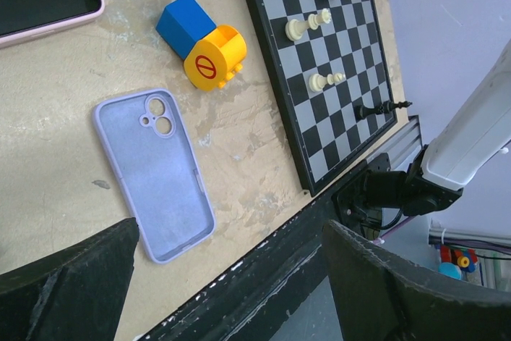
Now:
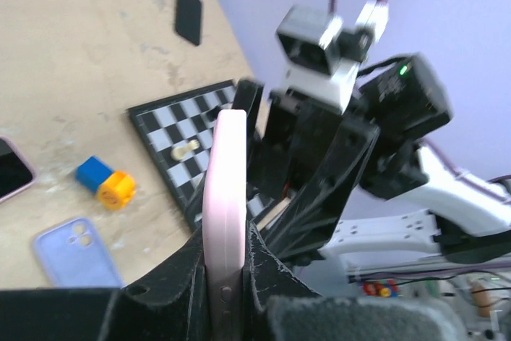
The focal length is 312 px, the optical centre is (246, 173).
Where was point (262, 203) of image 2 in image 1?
[370, 127]
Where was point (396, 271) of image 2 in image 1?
[501, 244]
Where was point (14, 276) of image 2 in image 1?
[63, 157]
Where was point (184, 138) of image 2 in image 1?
[302, 12]
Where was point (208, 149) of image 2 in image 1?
[327, 37]
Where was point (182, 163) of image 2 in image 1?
[294, 46]
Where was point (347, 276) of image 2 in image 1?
[428, 235]
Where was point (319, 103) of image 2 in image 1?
out of view
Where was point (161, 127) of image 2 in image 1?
out of view
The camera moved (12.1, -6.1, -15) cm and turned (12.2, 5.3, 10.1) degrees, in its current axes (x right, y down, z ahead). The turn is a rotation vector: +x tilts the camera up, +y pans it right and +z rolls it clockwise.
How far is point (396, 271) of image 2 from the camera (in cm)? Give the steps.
Same point in image 1: (501, 244)
Lens distortion: small
Corrected for the turn = (501, 244) rotated by (-12.2, -5.3, -10.1) degrees = (482, 266)
Parallax in x = 482 - 396 = 86 px
Pixels from centre = 482 - 246 = 236 px
Depth = (focal length × move right - pixels from centre × move ahead) / parallax = (312 × 12.1 - 236 × (-15)) / 86 = (3775.2 - (-3540)) / 86 = 7315.2 / 86 = 85.1 cm
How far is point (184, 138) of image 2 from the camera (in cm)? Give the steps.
Same point in image 1: (302, 12)
Lens distortion: small
Corrected for the turn = (302, 12) rotated by (-12.2, -5.3, -10.1) degrees = (248, 85)
Parallax in x = 248 - 184 = 64 px
Pixels from centre = 248 - 246 = 2 px
Depth = (focal length × move right - pixels from centre × move ahead) / parallax = (312 × 12.1 - 2 × (-15)) / 64 = (3775.2 - (-30)) / 64 = 3805.2 / 64 = 59.5 cm
